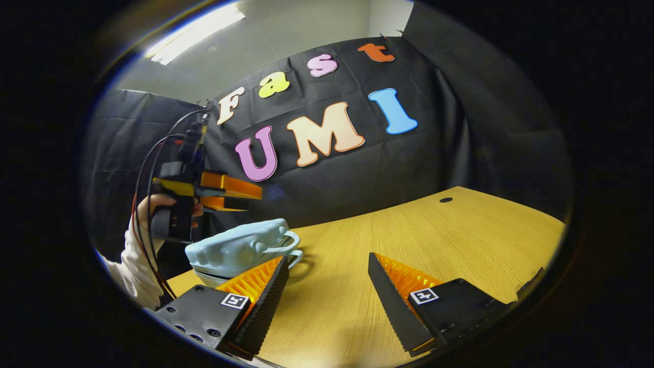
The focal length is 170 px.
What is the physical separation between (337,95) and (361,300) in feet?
3.292

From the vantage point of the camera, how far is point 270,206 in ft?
3.115

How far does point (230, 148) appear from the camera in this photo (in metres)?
1.002

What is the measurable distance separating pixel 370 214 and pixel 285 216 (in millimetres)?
490

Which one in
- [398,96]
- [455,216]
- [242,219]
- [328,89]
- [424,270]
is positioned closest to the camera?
[424,270]

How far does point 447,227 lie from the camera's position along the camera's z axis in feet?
1.087

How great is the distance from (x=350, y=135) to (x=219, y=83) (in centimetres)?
156.7

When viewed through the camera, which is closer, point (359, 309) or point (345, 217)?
point (359, 309)

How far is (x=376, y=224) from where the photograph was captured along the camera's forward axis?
1.845ft

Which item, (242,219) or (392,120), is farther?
(242,219)

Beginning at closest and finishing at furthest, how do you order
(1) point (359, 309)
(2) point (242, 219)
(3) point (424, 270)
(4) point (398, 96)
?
(1) point (359, 309) → (3) point (424, 270) → (4) point (398, 96) → (2) point (242, 219)

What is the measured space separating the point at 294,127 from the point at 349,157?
381mm

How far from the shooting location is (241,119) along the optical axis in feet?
3.192

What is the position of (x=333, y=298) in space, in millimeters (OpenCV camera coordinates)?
(11, 219, 227)

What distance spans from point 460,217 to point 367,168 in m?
0.506

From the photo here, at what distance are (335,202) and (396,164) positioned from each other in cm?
37.1

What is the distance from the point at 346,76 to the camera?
771 millimetres

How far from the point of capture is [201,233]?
2.961 feet

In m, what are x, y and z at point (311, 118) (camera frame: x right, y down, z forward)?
(-0.087, -0.444, 0.842)

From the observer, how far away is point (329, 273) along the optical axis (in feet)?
1.056

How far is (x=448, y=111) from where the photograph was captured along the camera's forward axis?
2.014 ft

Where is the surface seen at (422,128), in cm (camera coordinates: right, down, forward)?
(48.1, -34.6, 67.1)
